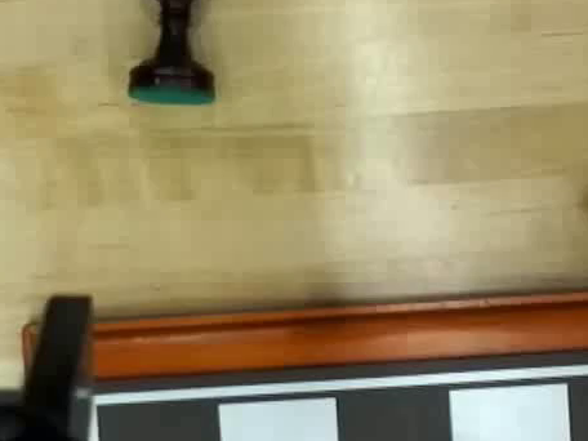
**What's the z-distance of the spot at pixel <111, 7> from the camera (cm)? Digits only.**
33.2

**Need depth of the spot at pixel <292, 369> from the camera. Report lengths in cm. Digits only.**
32.6

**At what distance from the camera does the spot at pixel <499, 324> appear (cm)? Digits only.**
33.6

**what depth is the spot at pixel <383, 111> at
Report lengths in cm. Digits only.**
34.3

